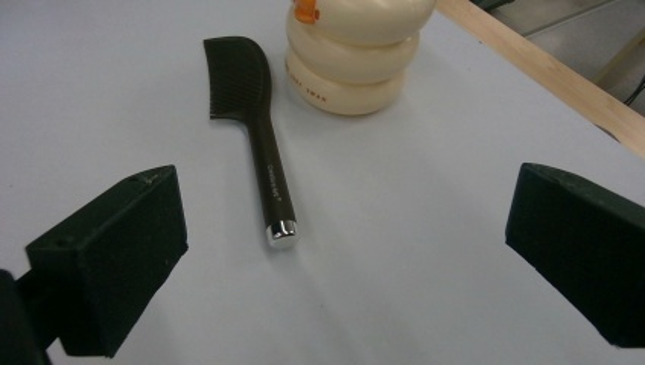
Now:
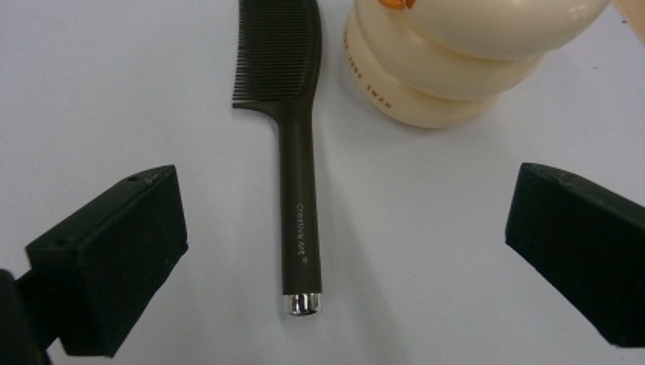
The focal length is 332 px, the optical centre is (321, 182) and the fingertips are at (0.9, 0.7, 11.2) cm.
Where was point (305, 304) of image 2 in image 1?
[283, 229]
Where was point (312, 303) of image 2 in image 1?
[289, 228]
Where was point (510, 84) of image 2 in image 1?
[406, 61]
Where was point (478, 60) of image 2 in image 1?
[374, 47]
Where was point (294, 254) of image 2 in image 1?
[270, 197]
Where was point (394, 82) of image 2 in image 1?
[325, 81]
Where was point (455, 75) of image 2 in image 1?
[362, 61]
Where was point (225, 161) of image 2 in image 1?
[209, 156]
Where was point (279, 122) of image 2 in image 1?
[246, 123]
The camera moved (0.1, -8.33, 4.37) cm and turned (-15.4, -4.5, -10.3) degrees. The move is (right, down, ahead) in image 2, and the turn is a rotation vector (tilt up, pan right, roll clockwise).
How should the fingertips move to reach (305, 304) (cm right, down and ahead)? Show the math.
Same point in image 1: (283, 229)
Lens distortion: small
Without the rotation = (283, 229) rotated by (15.4, 4.5, 10.3) degrees = (310, 134)
Parallax in y = 134 - 304 = -170 px
Pixels from centre = 134 - 182 = -48 px
Depth = (focal length × move down - pixels from centre × move ahead) / parallax = (332 × (-8.33) - (-48) × 4.37) / (-170) = (-2765.56 - (-209.76)) / (-170) = -2555.8 / (-170) = 15.0 cm
Right of the camera = (x - centre x) × depth / focal length = (305 - 321) × 15.0 / 332 = -0.7 cm
Down from the camera = (y - centre y) × depth / focal length = (304 - 182) × 15.0 / 332 = 5.5 cm
Offset = (right, down, depth) - fingertips = (-0.7, 5.5, 15.0) - (0.9, 0.7, 11.2) = (-1.6, 4.8, 3.8) cm
Between the fingers? no
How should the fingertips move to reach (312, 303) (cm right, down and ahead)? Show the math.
Same point in image 1: (289, 228)
Lens distortion: small
Without the rotation = (289, 228) rotated by (15.4, 4.5, 10.3) degrees = (316, 135)
Parallax in y = 135 - 303 = -168 px
Pixels from centre = 135 - 182 = -47 px
Depth = (focal length × move down - pixels from centre × move ahead) / parallax = (332 × (-8.33) - (-47) × 4.37) / (-168) = (-2765.56 - (-205.39)) / (-168) = -2560.17 / (-168) = 15.2 cm
Right of the camera = (x - centre x) × depth / focal length = (312 - 321) × 15.2 / 332 = -0.4 cm
Down from the camera = (y - centre y) × depth / focal length = (303 - 182) × 15.2 / 332 = 5.5 cm
Offset = (right, down, depth) - fingertips = (-0.4, 5.5, 15.2) - (0.9, 0.7, 11.2) = (-1.3, 4.8, 4.0) cm
Between the fingers? no
